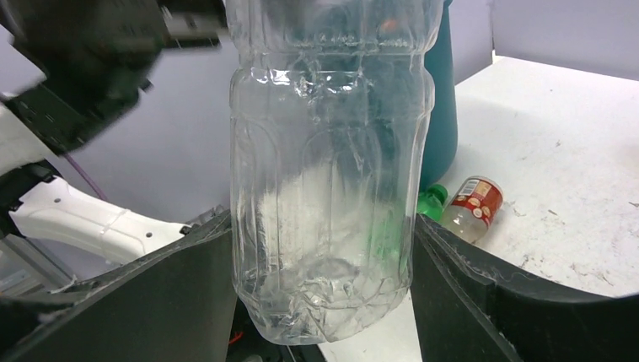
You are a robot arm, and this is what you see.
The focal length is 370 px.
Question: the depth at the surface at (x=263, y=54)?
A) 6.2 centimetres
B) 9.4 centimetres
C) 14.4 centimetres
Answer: B

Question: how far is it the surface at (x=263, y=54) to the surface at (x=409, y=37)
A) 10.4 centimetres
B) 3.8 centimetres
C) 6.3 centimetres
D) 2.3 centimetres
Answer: B

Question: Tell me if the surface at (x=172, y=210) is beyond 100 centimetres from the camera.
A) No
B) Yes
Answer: A

